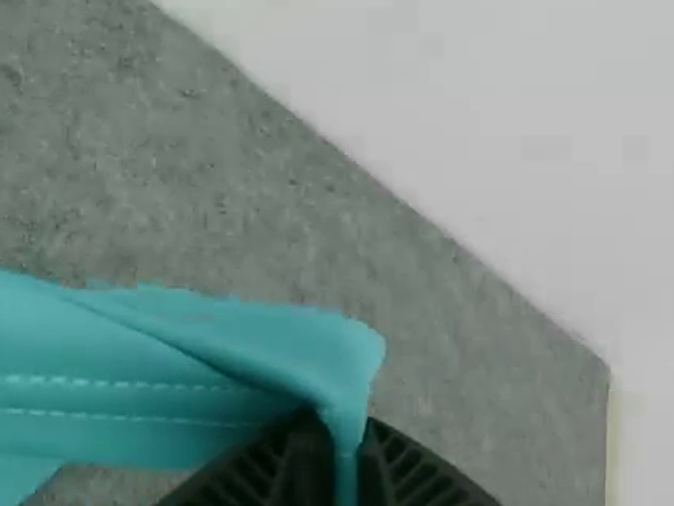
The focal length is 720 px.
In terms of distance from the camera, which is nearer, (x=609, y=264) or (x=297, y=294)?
(x=297, y=294)

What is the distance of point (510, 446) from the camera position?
49.3 centimetres

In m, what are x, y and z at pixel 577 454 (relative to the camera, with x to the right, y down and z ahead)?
(0.185, 0.155, 0.538)

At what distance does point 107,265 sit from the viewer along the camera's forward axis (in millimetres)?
342

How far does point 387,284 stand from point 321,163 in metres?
0.088

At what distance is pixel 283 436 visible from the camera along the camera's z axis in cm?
11.9

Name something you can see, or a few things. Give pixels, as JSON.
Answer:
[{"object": "teal shirt", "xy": [98, 367]}]

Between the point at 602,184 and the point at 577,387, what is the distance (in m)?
0.194

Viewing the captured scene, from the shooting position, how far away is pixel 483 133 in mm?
443

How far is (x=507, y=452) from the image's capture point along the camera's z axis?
1.602ft

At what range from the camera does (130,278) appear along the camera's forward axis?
0.346 m

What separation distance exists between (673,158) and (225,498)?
0.398m

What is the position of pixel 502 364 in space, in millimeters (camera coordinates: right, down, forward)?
(121, 82, 516)

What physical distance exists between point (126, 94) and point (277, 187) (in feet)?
0.312

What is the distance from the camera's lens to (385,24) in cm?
39.4

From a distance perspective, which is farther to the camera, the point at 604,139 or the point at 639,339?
the point at 639,339

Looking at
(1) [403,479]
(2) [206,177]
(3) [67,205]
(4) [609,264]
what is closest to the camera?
(1) [403,479]

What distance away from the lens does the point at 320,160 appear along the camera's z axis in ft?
1.499
